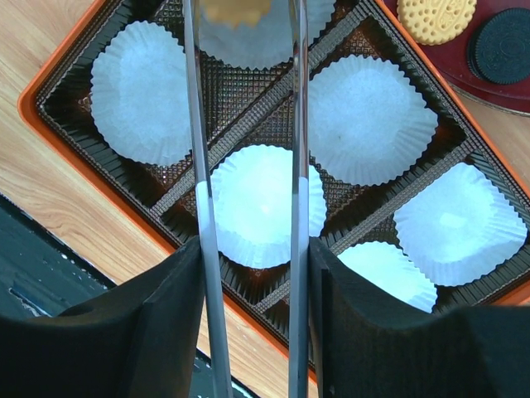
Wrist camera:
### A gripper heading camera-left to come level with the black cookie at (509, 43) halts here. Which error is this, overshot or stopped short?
overshot

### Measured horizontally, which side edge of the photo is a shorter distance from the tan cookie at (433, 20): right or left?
right

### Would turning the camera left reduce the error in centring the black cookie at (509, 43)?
no

